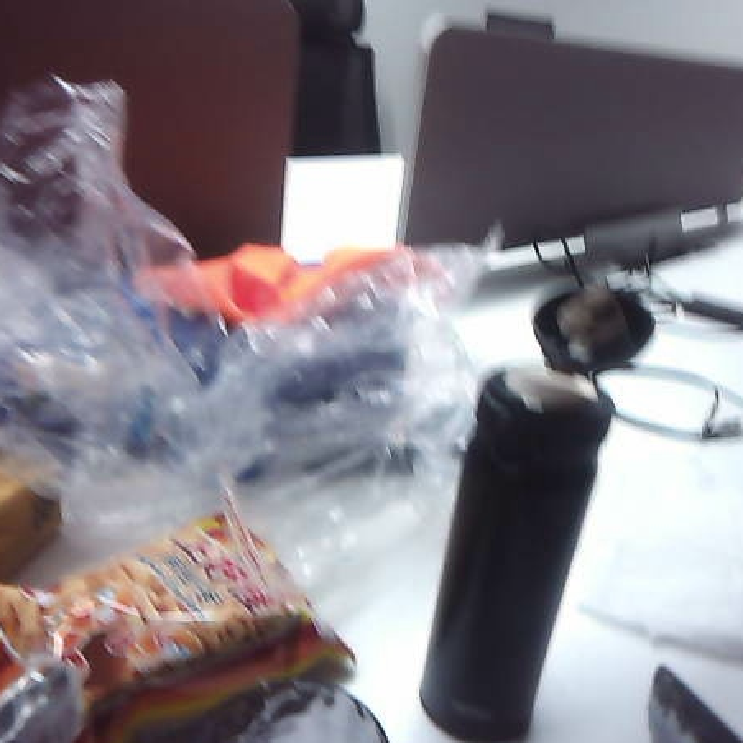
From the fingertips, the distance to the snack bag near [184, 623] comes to 30 centimeters.
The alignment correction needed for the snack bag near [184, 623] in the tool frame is 11 centimeters left and 20 centimeters down.
